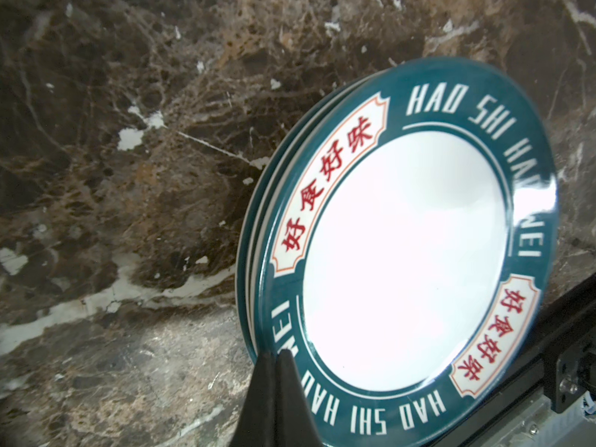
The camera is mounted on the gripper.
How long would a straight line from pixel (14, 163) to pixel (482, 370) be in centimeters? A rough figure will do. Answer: 25 cm
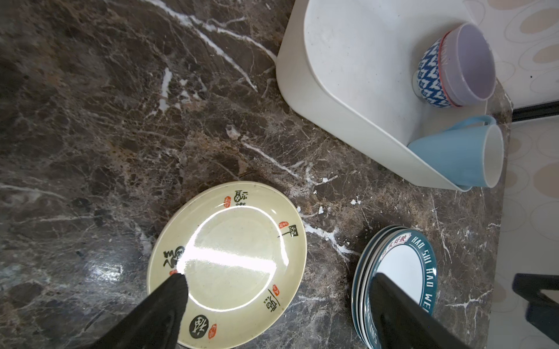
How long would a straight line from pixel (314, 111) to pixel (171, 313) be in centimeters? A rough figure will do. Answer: 20 cm
